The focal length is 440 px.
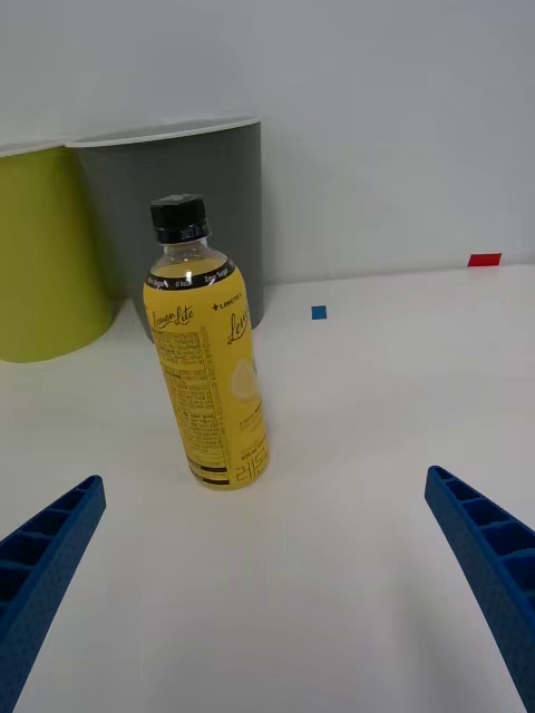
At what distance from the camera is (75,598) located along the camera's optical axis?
10.37 inches

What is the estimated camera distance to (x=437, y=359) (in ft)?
1.453

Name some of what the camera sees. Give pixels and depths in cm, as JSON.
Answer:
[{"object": "PET bottle", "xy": [207, 357], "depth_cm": 26.2}, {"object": "gray bin", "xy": [230, 184], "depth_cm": 42.2}, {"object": "light green bin", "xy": [46, 257], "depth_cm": 47.1}]

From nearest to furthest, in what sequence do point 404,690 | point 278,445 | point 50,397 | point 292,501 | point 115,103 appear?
point 404,690 < point 292,501 < point 278,445 < point 50,397 < point 115,103

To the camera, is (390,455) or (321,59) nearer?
(390,455)

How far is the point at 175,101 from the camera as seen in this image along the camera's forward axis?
0.530 meters

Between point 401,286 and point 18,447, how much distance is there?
0.492m

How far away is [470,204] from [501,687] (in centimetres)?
55.2

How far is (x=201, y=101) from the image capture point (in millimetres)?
528

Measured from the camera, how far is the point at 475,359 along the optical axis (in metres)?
0.436

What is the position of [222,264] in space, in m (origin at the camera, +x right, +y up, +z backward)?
(-0.023, 0.055, -0.253)

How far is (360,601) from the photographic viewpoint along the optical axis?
0.245 meters

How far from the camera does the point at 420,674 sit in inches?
8.34

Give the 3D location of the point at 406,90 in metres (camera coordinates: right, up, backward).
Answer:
(0.170, 0.319, -0.514)

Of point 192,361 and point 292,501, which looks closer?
point 192,361

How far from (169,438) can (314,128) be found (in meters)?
0.416

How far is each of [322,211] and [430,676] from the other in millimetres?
526

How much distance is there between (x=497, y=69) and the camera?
0.500 metres
